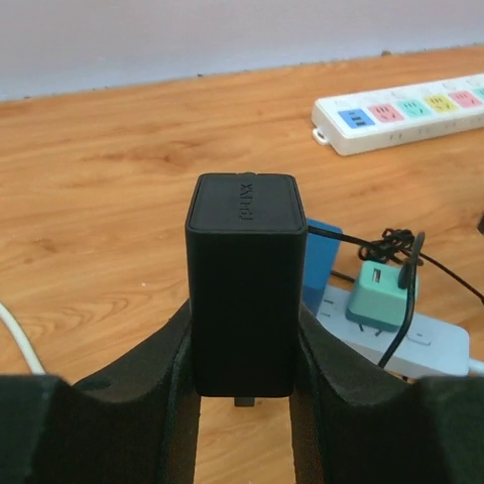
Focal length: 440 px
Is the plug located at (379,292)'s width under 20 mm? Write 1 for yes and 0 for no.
0
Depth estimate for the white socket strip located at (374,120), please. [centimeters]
50.7 cm.
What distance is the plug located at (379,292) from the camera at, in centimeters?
29.4 cm.
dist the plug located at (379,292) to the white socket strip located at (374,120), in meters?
0.284 m.
